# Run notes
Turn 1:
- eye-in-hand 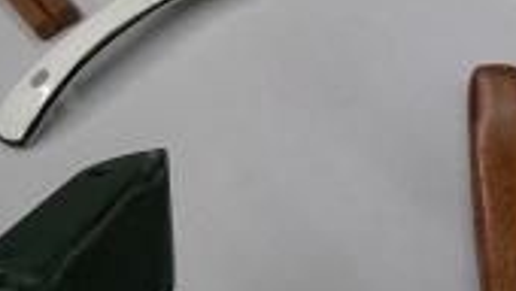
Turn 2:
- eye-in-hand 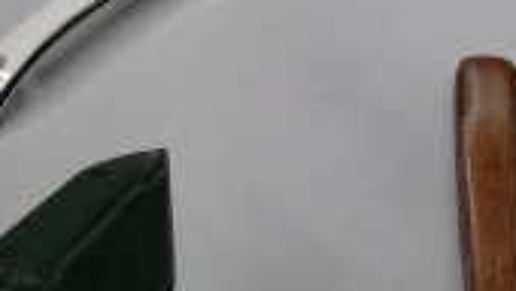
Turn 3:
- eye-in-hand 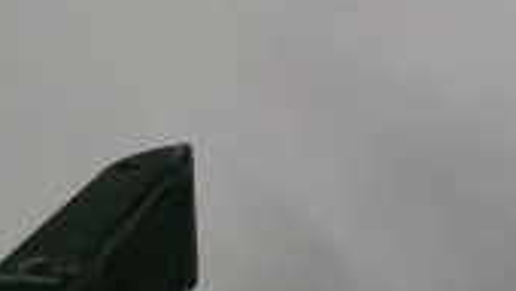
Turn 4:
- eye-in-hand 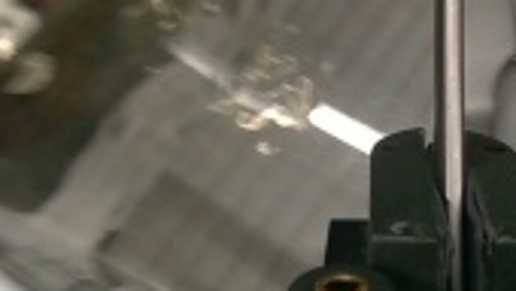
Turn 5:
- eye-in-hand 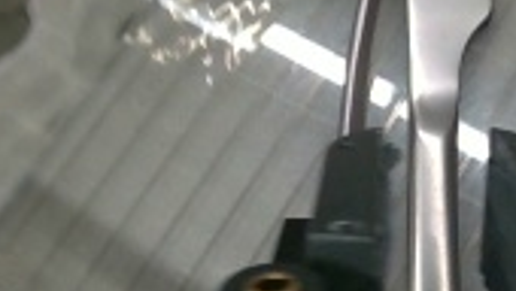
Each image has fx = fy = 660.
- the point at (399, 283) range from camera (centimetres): 14.5
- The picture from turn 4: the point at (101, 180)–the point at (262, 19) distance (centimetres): 7.2
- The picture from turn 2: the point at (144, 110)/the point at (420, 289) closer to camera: point at (420, 289)
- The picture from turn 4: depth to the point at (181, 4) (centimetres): 17.8
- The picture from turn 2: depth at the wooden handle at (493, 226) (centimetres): 13.4
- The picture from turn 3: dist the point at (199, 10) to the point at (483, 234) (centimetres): 10.9
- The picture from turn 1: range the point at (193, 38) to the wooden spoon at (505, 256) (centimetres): 12.5
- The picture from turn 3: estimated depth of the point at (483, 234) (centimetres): 13.3
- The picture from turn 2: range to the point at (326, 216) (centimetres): 15.2
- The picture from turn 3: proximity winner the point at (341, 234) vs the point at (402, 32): point at (341, 234)
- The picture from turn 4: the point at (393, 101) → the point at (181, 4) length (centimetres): 7.1
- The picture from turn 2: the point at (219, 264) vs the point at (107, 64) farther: point at (107, 64)
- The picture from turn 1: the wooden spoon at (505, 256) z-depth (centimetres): 13.7
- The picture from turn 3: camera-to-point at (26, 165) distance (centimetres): 17.3
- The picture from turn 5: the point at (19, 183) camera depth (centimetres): 16.9
